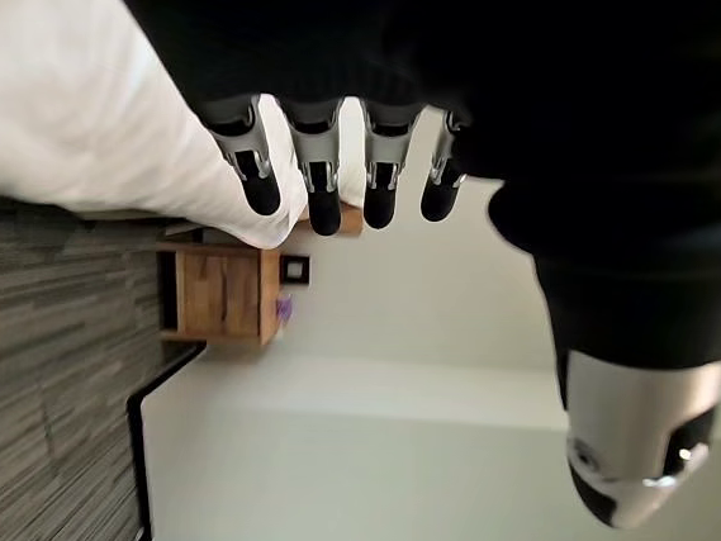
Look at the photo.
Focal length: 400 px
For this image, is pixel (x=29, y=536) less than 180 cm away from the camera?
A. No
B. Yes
B
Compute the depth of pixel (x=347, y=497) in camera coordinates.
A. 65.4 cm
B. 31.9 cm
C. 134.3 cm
C
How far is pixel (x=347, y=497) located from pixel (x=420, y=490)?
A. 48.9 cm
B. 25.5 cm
B
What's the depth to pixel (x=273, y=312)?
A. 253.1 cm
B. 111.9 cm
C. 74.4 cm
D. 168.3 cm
D
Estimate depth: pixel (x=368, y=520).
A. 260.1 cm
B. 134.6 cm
B
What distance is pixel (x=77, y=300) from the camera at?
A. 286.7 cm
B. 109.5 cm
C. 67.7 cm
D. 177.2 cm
B
